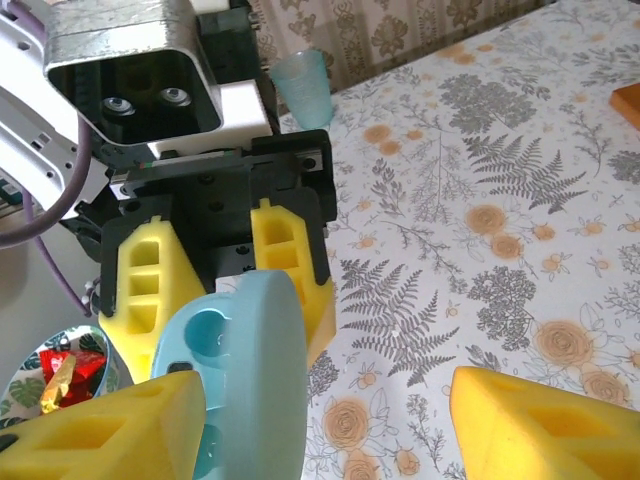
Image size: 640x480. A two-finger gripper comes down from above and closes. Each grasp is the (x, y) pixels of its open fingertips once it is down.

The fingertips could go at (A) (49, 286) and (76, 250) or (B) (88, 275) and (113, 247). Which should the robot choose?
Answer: A

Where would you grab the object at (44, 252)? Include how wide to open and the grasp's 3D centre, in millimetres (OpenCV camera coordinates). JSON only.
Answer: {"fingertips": [[50, 274], [80, 259]], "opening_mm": 36, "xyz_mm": [-281, 30, 422]}

